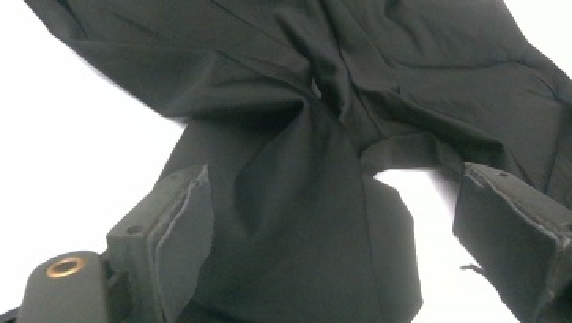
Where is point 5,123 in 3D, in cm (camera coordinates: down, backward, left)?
(-1.6, -14.7, 11.7)

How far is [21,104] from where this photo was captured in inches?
6.00

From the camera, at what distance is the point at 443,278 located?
0.565ft

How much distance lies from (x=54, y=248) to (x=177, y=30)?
4.88 inches

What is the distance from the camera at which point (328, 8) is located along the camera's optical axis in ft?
0.754

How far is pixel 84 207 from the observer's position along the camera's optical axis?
0.141 meters

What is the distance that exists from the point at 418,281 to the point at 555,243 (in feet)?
0.377

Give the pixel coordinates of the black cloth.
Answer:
[297,235]

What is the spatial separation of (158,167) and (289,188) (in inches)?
2.37

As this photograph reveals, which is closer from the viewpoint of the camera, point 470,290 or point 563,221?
point 563,221

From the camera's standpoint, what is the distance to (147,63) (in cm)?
17.1

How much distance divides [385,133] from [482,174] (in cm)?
12.0

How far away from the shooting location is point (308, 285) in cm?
14.3

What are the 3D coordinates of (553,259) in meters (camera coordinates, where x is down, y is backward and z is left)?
(0.018, -0.061, -0.050)

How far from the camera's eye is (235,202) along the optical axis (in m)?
0.157

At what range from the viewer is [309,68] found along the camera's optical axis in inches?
8.13

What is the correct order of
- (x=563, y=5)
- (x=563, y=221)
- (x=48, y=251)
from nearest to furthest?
(x=563, y=221) < (x=48, y=251) < (x=563, y=5)

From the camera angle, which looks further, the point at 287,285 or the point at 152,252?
the point at 287,285
